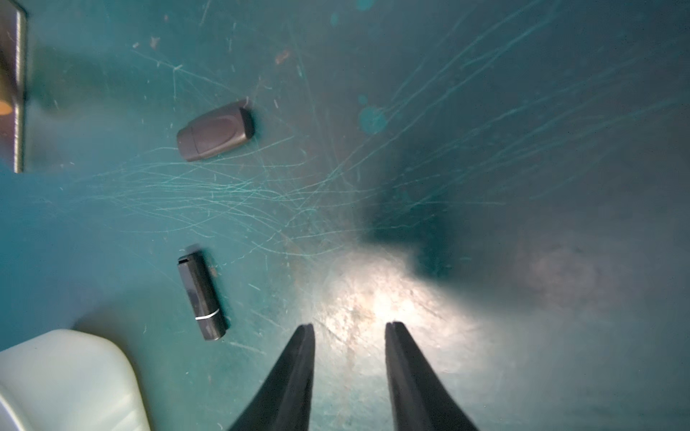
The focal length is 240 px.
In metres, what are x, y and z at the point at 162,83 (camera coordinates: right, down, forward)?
(-0.118, -0.074, 0.156)

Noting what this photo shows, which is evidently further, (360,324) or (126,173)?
(126,173)

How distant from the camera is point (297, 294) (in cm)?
14.4

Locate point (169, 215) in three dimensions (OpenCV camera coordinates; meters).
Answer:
(-0.126, 0.006, 0.174)

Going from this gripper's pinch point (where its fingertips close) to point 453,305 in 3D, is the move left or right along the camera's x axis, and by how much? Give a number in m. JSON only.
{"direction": "right", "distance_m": 0.050}

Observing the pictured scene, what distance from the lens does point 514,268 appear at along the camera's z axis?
10.2cm

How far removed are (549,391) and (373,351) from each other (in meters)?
0.078

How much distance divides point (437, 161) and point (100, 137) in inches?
9.74

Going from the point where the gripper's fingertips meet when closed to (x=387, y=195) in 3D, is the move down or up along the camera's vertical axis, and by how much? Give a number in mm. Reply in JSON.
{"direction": "up", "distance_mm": 56}

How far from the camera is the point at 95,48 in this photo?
0.570 feet

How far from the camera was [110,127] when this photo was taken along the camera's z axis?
0.182 metres

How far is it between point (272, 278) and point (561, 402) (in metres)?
0.149

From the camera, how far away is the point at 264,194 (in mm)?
141

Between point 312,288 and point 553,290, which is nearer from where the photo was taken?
point 553,290

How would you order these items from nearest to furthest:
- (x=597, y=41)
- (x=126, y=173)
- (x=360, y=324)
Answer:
1. (x=597, y=41)
2. (x=360, y=324)
3. (x=126, y=173)

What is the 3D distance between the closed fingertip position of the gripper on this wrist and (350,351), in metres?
0.050

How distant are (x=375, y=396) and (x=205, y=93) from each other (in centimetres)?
19.2

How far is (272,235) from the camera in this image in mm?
144

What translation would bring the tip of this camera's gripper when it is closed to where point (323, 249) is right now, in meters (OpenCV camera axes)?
(-0.012, -0.029, 0.038)

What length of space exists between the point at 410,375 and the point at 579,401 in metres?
0.093

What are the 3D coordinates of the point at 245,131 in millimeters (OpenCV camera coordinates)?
(-54, -38, 133)

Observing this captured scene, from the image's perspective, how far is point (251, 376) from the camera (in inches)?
6.71

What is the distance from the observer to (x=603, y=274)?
0.091 m

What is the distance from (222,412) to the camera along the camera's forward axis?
0.621 ft

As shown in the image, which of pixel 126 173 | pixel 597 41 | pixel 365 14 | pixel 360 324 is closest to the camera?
pixel 597 41

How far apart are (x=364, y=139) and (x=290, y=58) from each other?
0.180ft

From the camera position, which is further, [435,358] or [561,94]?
[435,358]
